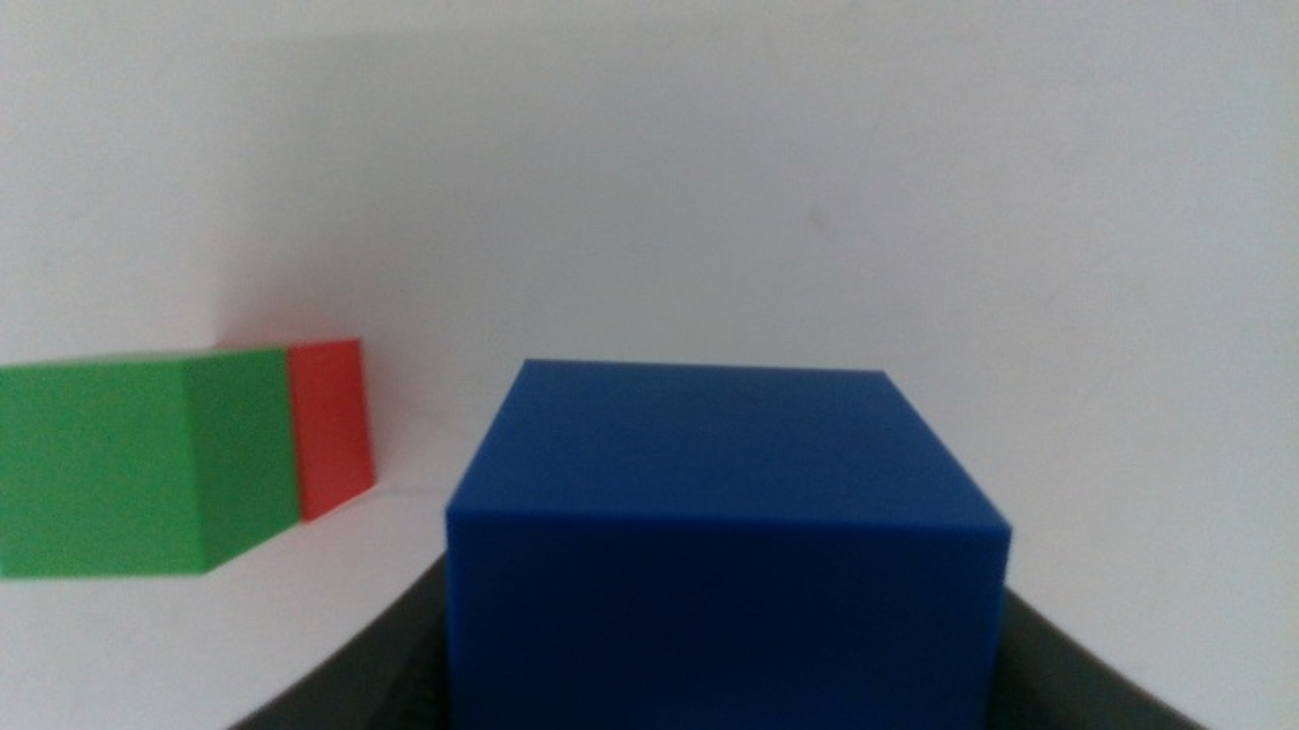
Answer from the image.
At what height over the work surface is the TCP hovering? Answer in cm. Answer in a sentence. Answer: The drop is 17.0cm.
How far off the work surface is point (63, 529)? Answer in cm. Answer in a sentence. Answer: Its height is 10.4cm.
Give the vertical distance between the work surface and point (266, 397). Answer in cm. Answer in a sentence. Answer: It's 6.5cm up.
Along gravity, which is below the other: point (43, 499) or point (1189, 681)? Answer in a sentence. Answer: Point (1189, 681) is lower.
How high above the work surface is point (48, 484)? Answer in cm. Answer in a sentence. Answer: Its height is 10.4cm.
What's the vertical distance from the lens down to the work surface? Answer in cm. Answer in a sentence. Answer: It's 28.7cm up.
